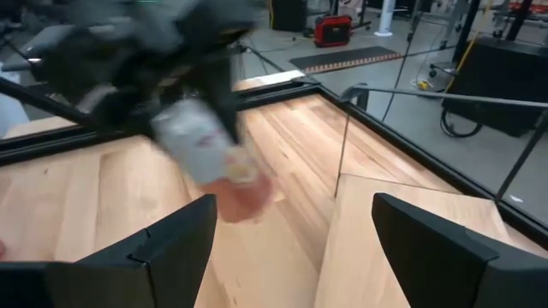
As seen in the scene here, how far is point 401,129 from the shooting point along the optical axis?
7.064 feet

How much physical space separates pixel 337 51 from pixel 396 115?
1.819 metres

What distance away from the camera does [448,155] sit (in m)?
1.865

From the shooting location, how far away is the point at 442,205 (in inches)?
14.02

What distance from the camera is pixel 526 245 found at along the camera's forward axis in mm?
341

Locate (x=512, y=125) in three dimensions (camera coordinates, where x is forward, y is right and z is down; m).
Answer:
(1.969, 1.723, -0.222)

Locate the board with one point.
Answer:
[364, 244]

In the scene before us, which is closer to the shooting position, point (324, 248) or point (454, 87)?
point (324, 248)

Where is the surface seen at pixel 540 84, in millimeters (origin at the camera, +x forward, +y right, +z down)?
(1779, 1735, -466)

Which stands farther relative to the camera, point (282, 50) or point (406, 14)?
point (406, 14)

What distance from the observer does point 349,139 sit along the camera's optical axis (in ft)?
1.862

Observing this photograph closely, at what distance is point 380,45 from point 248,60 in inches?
76.18

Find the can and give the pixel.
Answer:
(210, 149)

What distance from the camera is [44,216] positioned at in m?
0.417

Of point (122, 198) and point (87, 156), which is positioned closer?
point (122, 198)

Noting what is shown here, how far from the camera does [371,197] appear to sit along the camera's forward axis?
1.220 ft

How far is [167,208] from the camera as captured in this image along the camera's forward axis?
42.6 centimetres

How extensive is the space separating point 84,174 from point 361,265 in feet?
1.594

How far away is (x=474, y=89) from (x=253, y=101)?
2122mm
